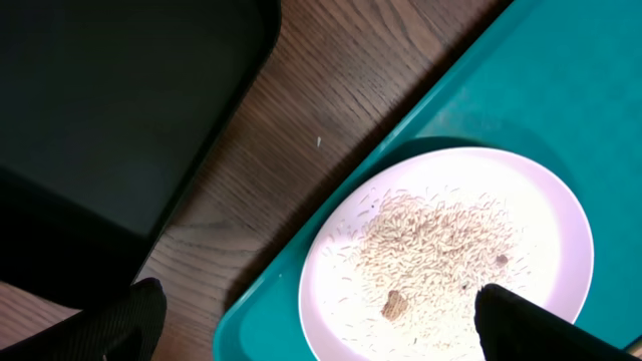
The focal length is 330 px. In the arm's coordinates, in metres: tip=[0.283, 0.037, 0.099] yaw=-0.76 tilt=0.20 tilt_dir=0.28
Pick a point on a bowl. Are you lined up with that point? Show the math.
Bowl: at (483, 170)
Spot straight below the gripper: (304, 187)
Gap right in the image ≈ 0.103 m
Gap up in the image ≈ 0.012 m
Image right, in the arm's axes = (cos(yaw), sin(yaw)) = (cos(-0.76), sin(-0.76)) = (0.725, -0.689)
Image up, in the arm's axes = (-sin(yaw), cos(yaw)) = (0.689, 0.725)
Move = gap right * image right + gap up * image up = 0.103 * (0.725, -0.689) + 0.012 * (0.689, 0.725) = (0.083, -0.062) m
Goal = tip + move = (0.283, 0.037) + (0.083, -0.062) = (0.366, -0.025) m
Distance to move = sqrt(0.083^2 + (-0.062)^2) = 0.104 m
Lined up (within 0.02 m)? 0.104 >= 0.02, so no
